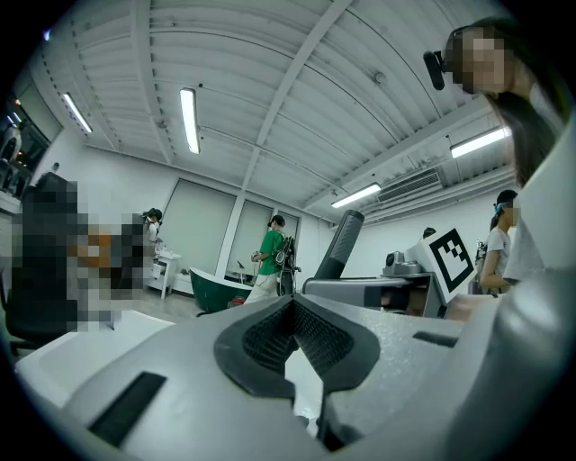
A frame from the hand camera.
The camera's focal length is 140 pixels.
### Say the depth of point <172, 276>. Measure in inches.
85.3 in

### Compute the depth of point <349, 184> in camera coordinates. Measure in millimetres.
2411 mm

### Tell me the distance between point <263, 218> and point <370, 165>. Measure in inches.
108.4 in

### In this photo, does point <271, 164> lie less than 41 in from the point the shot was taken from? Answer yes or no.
No

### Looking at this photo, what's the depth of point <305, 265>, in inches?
146.4 in

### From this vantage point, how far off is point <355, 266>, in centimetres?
359.6 cm

